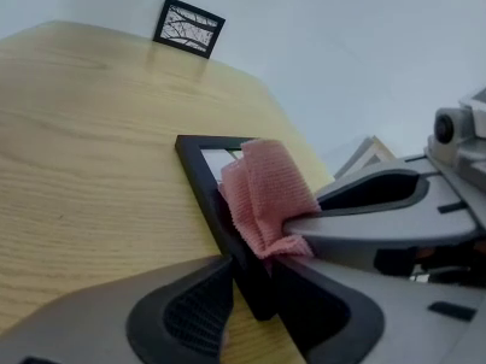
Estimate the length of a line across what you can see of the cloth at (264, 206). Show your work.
Actual size ≈ 5.2 cm
Edge pixels: (234, 224), (305, 183)
Size in pixels = √((305 − 234)² + (224 − 183)²) = 82 px
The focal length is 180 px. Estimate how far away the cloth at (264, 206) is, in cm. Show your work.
Depth = focal length × actual size / size in pixels = 180 × 5.2 / 82 = 11.4 cm
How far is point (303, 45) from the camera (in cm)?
48.4
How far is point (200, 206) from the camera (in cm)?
13.0
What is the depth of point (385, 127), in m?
0.900
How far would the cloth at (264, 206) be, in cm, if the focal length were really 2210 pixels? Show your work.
Depth = focal length × actual size / size in pixels = 2210 × 5.2 / 82 = 140.1 cm
